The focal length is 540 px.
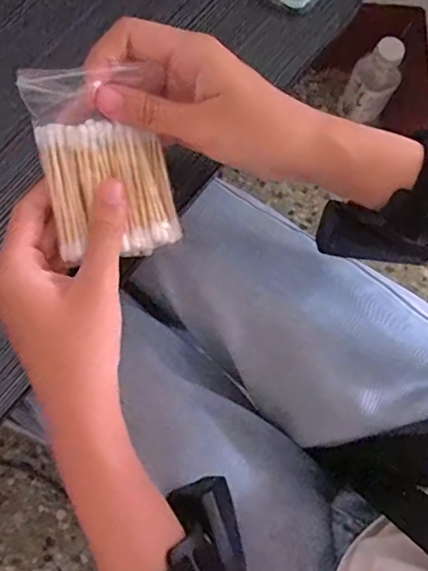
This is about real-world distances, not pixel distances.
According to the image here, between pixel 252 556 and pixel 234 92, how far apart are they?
0.276m

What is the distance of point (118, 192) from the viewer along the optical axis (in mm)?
271

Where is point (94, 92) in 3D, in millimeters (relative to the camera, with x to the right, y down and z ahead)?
(-60, -97, 264)

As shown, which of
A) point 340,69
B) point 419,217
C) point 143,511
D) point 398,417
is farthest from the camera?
point 340,69

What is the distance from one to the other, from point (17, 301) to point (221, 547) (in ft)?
0.575

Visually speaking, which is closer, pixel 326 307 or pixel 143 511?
pixel 143 511

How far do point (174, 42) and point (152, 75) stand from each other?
3.0cm

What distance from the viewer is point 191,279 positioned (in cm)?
37.2

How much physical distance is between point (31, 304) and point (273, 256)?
174 mm

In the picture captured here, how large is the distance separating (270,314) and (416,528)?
0.151 metres

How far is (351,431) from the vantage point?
367mm

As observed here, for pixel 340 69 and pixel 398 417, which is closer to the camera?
pixel 398 417

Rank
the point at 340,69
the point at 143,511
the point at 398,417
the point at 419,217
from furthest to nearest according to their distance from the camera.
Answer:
the point at 340,69 > the point at 398,417 > the point at 419,217 > the point at 143,511

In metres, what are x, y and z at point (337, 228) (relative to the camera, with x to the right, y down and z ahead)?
(0.079, -0.036, 0.344)

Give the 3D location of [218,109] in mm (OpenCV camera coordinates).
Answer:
(2, -90, 272)

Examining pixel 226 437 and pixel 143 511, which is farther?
pixel 226 437

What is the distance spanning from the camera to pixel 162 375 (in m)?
0.359

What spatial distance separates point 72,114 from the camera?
27.0 centimetres

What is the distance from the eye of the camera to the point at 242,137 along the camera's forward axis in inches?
10.97

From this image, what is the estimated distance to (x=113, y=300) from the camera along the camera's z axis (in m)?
0.272

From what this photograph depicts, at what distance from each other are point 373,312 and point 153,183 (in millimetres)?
185

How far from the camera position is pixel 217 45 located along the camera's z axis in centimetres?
27.2

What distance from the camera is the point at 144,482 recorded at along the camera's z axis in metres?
0.269
